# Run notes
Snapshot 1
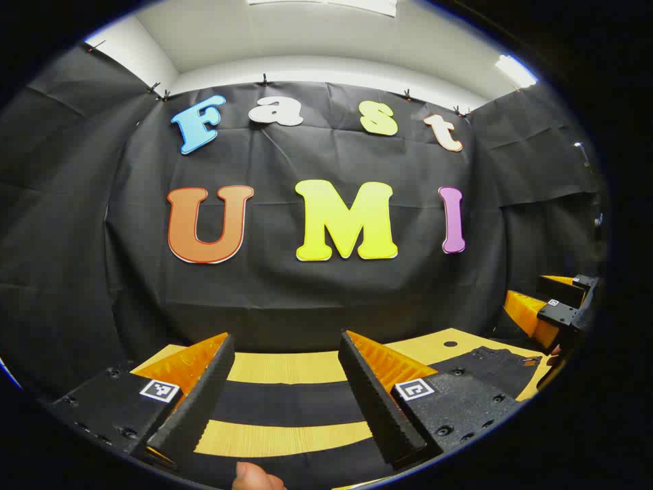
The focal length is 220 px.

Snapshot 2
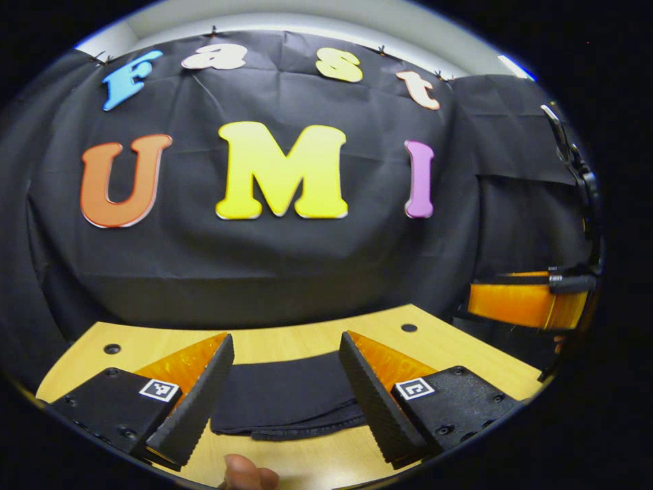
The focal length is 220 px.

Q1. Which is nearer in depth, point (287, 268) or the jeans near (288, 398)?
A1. jeans near (288, 398)

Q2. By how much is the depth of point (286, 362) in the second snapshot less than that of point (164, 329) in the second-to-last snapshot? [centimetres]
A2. 8.3

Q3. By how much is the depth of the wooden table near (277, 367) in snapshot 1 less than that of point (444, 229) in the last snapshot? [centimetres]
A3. 27.6

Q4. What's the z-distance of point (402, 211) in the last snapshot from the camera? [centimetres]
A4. 65.2

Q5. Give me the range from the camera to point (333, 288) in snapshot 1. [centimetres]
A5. 60.9

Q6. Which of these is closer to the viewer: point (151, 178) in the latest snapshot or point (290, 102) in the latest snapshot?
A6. point (151, 178) in the latest snapshot

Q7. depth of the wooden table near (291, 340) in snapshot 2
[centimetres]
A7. 51.6

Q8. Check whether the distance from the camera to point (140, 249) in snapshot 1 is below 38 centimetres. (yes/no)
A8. No.

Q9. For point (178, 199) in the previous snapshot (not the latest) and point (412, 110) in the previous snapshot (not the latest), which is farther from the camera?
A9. point (412, 110) in the previous snapshot (not the latest)

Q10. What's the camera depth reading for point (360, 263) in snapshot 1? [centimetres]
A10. 63.1

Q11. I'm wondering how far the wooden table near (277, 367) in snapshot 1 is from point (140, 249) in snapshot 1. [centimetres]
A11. 57.8

